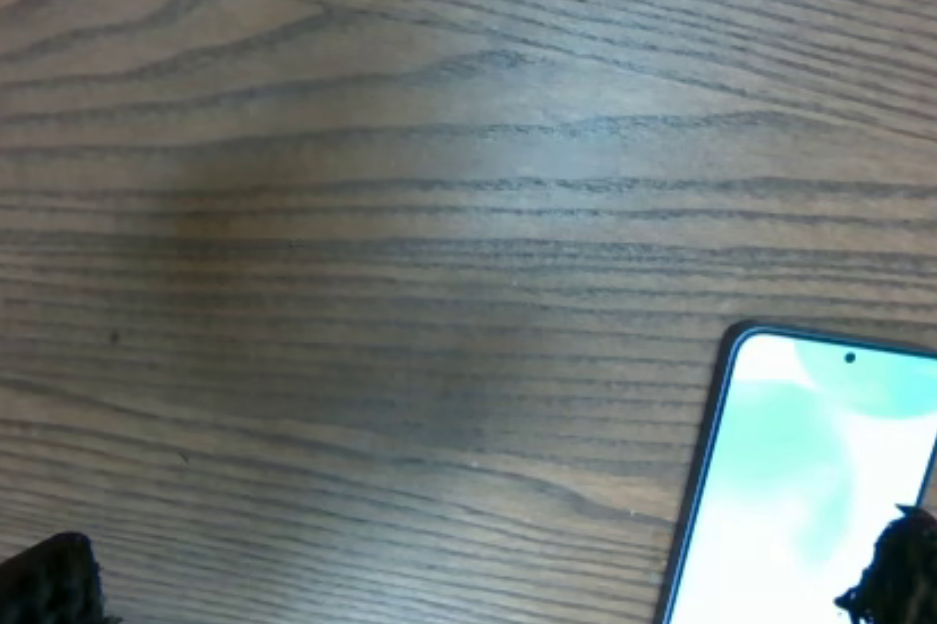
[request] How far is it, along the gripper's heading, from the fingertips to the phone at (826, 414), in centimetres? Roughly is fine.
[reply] roughly 12 cm
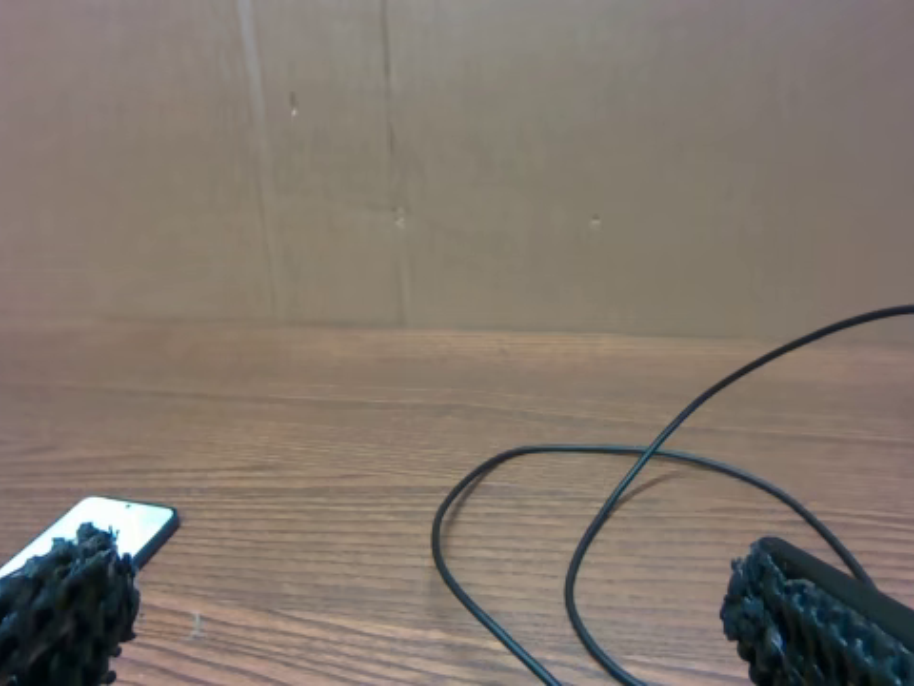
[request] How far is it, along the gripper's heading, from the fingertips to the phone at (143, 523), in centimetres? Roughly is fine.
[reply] roughly 22 cm
